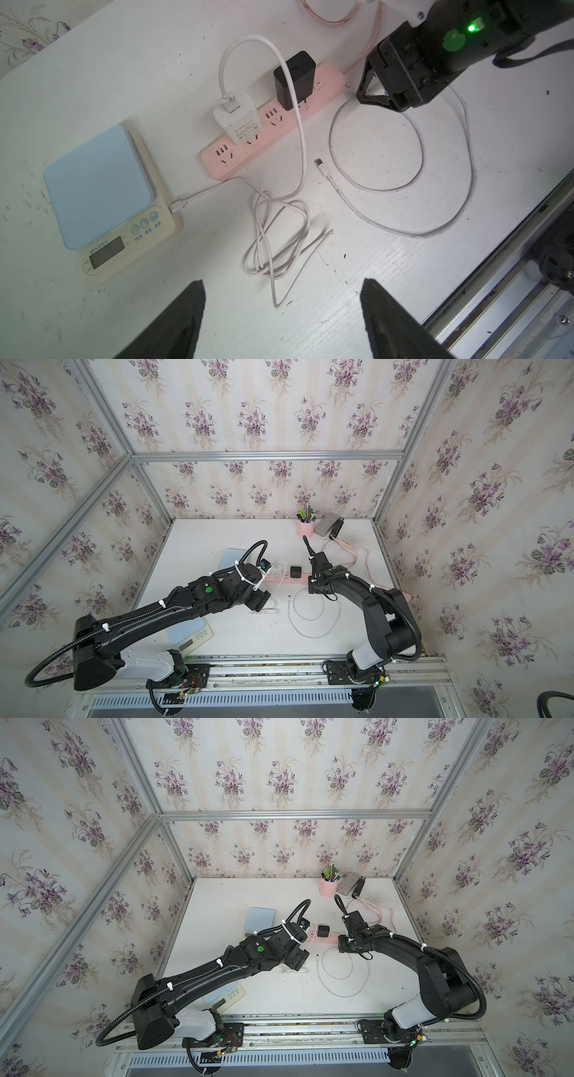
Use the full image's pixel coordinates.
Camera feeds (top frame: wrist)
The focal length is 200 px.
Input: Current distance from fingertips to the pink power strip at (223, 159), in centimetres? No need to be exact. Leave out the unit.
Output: 21
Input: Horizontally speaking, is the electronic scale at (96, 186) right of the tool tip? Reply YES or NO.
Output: NO.
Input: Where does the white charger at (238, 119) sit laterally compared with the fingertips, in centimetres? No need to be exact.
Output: left 5
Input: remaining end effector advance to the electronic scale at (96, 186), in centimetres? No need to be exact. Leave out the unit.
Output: 18
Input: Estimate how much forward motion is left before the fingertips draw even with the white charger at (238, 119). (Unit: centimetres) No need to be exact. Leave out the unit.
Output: 16
